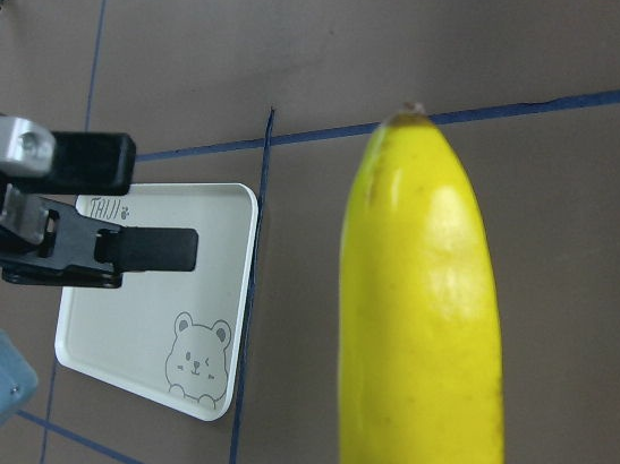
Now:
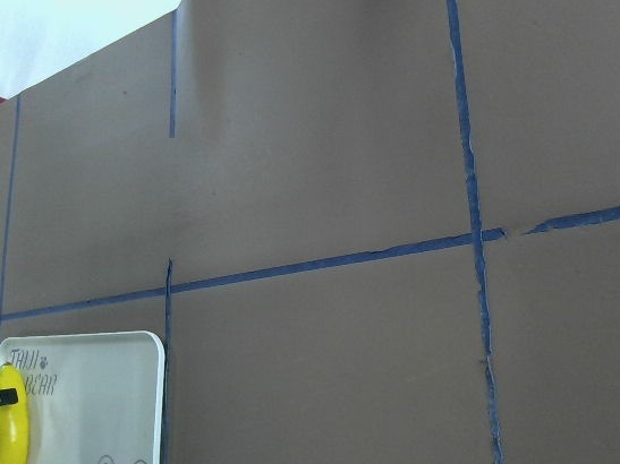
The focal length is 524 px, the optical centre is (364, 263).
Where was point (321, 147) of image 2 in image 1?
out of view
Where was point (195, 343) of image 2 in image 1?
[294, 201]
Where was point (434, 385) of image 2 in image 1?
[594, 266]
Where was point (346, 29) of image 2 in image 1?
out of view
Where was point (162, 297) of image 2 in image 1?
[260, 148]
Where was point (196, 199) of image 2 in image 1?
[310, 39]
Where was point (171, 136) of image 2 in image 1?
out of view
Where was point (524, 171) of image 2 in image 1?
out of view
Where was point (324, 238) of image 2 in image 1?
[468, 85]
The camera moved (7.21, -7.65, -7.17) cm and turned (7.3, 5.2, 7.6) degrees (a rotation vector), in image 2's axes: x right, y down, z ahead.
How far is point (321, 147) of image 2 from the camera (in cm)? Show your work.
Same point in image 1: out of view, so can't triangulate
Depth by eye ≈ 56.9 cm
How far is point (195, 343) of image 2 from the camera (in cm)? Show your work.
Same point in image 1: (294, 201)
Lens distortion: small
With the camera's turn undone = (294, 201) rotated by (-7.3, -5.2, -7.6) degrees = (242, 280)
Parallax in y = 280 - 343 = -63 px
Pixels from centre = 280 - 263 = 17 px
Depth = (focal length · move down - pixels from centre · move ahead) / parallax = (524 · (-7.65) - 17 · (-7.17)) / (-63) = (-4008.6 - (-121.89)) / (-63) = -3886.71 / (-63) = 61.7 cm
